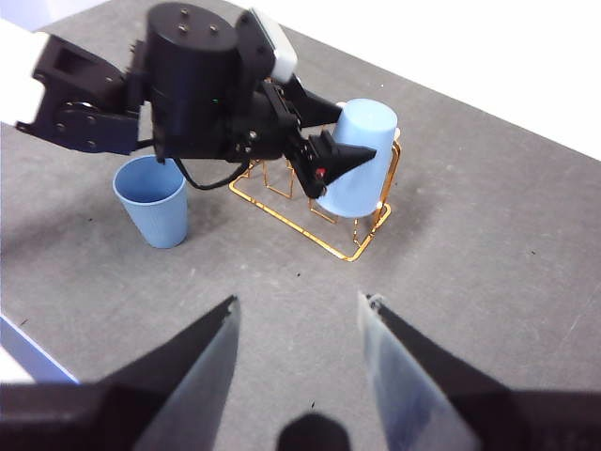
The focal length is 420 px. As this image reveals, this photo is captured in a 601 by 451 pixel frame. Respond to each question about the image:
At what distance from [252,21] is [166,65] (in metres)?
0.077

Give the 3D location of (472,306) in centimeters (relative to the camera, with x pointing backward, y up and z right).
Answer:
(-55.8, -10.8, 21.6)

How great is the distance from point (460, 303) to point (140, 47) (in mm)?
471

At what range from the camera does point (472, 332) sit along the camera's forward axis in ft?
1.757

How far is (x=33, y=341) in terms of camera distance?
0.479 metres

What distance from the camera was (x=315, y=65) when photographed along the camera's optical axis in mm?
862

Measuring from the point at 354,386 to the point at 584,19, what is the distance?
0.639m

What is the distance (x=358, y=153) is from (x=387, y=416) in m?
0.300

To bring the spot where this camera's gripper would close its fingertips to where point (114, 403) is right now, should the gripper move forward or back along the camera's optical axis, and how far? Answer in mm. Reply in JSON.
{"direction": "back", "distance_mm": 77}

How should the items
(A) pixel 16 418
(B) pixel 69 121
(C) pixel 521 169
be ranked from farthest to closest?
(C) pixel 521 169, (B) pixel 69 121, (A) pixel 16 418

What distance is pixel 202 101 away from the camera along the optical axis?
30.7 cm

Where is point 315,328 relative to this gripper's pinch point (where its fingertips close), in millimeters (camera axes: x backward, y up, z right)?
(-386, -102, 9)

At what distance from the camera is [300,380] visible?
48.0cm

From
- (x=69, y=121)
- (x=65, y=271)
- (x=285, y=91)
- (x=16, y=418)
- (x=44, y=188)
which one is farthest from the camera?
(x=44, y=188)

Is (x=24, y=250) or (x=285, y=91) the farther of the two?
(x=24, y=250)

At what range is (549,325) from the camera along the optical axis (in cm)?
55.0

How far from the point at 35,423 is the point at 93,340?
1.623 ft

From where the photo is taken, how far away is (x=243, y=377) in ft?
1.563

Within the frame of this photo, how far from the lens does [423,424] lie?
0.284 feet

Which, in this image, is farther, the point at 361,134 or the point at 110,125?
the point at 361,134

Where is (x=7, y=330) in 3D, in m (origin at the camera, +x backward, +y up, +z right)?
(-0.490, -0.123, -0.347)

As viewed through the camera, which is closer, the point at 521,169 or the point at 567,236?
the point at 567,236

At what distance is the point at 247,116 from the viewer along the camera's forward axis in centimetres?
33.5

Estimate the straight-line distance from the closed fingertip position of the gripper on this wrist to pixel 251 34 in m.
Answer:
0.249

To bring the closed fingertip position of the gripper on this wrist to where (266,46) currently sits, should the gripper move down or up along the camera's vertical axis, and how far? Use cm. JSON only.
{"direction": "up", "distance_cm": 15.6}

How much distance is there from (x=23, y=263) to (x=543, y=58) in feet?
2.752

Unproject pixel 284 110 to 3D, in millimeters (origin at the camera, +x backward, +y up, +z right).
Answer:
(-355, 95, -20)
